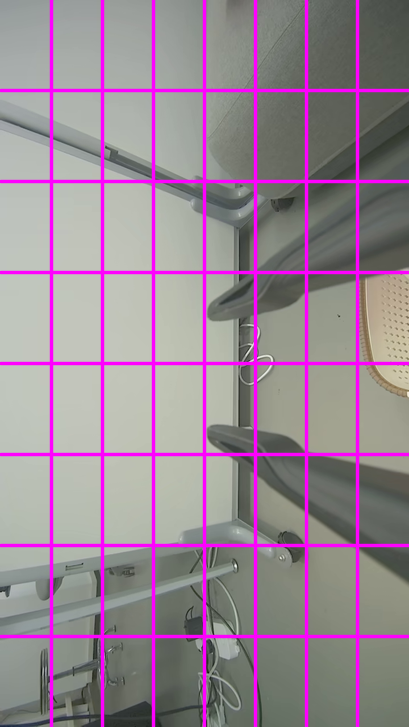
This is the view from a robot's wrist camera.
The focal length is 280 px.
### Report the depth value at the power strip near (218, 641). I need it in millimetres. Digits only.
848

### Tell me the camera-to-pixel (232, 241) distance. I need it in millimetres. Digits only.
889

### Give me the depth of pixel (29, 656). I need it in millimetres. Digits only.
2031

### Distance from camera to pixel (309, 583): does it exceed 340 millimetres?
Yes

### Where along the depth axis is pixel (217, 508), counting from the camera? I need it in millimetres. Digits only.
754

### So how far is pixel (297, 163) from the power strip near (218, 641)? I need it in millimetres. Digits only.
1336

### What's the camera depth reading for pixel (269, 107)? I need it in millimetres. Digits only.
452

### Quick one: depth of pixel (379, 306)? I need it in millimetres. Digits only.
433

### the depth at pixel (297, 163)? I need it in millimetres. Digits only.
552

